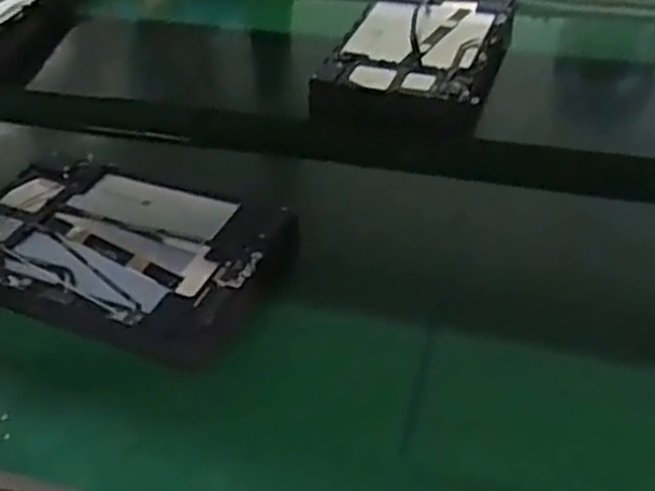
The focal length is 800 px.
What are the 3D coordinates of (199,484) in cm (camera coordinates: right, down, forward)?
(-7.3, 13.6, 45.0)

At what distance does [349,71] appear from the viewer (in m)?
0.78

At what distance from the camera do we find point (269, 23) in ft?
3.43

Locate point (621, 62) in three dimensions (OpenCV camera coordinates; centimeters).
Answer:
(46.0, -28.8, 128.3)

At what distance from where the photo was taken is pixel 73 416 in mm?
482

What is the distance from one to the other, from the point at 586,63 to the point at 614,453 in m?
0.96

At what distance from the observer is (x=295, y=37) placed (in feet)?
3.47

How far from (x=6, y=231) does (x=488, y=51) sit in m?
0.50

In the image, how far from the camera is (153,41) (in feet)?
5.19

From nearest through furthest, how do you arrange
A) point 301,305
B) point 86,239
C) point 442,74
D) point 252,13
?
point 301,305
point 86,239
point 442,74
point 252,13

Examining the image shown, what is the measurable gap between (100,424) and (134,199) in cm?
20.7

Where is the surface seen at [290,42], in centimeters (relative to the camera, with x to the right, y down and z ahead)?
(-5.0, -27.1, 106.5)

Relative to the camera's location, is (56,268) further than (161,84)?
No

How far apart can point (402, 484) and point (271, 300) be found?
0.501 ft

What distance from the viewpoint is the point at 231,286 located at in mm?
540

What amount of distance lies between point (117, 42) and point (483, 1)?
974mm

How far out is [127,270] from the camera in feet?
1.84

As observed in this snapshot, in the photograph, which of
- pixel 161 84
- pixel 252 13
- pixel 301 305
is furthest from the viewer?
pixel 161 84

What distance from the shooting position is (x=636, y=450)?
0.53m

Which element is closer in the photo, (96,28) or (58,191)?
(58,191)

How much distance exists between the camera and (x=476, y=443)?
1.520 ft

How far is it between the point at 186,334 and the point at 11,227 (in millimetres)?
189

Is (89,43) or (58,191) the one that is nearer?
(58,191)
